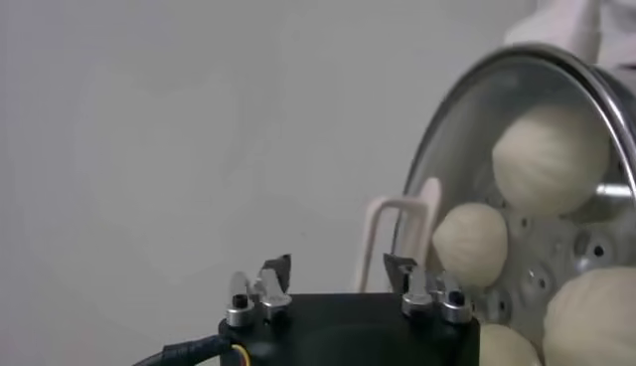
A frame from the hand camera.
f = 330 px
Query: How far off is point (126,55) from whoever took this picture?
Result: ~538 mm
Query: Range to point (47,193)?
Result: ~556 mm
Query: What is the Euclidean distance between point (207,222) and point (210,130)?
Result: ~157 mm
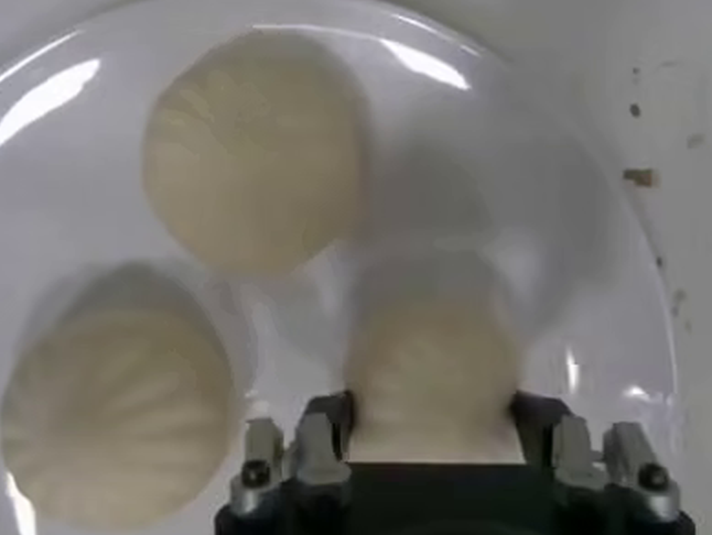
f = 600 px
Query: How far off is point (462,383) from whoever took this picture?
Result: ~228 mm
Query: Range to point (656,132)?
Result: ~252 mm
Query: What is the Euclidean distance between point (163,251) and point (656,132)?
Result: ~214 mm
